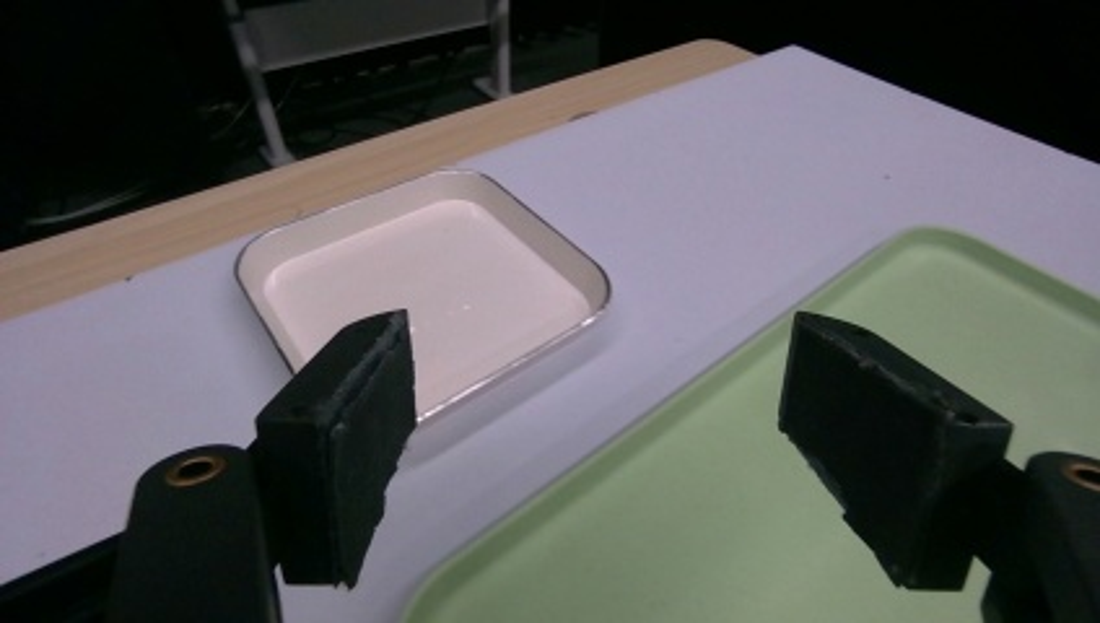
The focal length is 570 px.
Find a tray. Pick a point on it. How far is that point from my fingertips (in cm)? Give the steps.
Where the fingertips would meet: at (598, 349), depth ≈ 11.4 cm
Tray: at (437, 250), depth ≈ 32.8 cm
Forward = object depth - fingertip depth = 32.8 - 11.4 = 21.4 cm
Right of the fingertips ≈ -7.5 cm
Down from the fingertips ≈ -4.3 cm
Total distance = √(forward² + right² + down²) = √(21.4² + (-7.5)² + (-4.3)²) = 23.1 cm
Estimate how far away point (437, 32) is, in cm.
169.3
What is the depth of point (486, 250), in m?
0.331
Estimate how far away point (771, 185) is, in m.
0.390
